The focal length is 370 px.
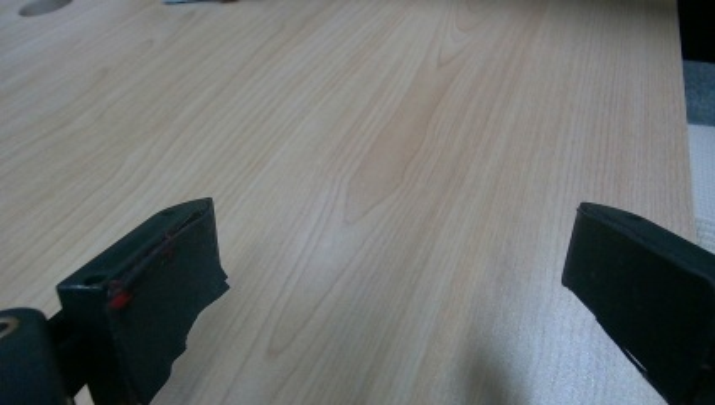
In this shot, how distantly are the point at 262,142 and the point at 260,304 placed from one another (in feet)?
0.300

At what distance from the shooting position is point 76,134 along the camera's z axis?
213 millimetres

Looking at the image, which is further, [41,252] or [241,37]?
[241,37]

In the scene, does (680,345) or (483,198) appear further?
(483,198)

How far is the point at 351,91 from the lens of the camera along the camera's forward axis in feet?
0.703

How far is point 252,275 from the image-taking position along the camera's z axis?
14.3 cm

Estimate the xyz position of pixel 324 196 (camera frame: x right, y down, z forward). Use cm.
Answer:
(-1.4, -0.2, 16.5)

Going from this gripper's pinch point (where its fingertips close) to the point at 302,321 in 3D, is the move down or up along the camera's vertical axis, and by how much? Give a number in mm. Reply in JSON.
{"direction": "down", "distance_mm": 36}

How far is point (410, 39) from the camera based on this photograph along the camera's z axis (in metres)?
0.247

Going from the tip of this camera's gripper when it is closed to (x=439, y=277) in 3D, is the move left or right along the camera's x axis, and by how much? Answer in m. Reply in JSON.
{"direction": "right", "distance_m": 0.020}

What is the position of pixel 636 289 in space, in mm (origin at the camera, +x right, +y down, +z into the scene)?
(54, 17, 70)

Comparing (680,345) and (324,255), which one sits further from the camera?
(324,255)

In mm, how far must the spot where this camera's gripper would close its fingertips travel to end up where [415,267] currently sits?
34

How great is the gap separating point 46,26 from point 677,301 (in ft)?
1.470

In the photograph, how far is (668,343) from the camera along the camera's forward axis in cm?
6.5

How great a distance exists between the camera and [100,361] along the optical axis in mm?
61

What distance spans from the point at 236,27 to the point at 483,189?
0.756ft

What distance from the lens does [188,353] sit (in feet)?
0.412

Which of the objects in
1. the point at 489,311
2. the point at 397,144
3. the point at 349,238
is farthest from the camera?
the point at 397,144

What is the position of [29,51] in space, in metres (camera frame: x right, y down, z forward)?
(-0.259, -0.120, 0.288)

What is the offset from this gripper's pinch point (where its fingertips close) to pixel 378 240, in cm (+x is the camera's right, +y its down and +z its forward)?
(-0.1, 0.9, 3.6)

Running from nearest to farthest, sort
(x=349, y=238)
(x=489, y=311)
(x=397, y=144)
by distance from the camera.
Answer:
(x=489, y=311) → (x=349, y=238) → (x=397, y=144)

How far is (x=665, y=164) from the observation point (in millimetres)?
161

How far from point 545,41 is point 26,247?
0.304 metres

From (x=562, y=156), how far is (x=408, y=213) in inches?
3.11

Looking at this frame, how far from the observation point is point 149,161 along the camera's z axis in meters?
0.191
